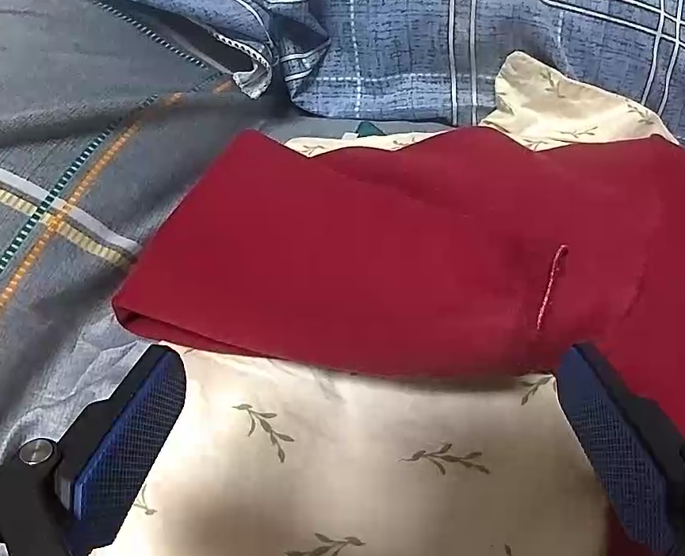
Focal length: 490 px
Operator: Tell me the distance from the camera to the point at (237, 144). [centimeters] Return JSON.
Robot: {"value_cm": 23.6}
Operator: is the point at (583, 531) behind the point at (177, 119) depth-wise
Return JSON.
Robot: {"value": false}
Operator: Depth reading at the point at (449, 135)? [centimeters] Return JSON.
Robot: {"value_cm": 23.6}
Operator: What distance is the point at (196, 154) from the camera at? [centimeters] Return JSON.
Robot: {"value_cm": 27.2}
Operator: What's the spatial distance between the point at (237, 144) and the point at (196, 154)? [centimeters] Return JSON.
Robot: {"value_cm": 4.9}
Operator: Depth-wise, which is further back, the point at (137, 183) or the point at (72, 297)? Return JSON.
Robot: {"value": "point at (137, 183)"}
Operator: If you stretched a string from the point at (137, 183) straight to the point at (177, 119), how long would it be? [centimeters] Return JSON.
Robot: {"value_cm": 5.0}
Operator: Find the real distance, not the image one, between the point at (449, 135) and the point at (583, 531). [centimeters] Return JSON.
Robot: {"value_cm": 19.1}
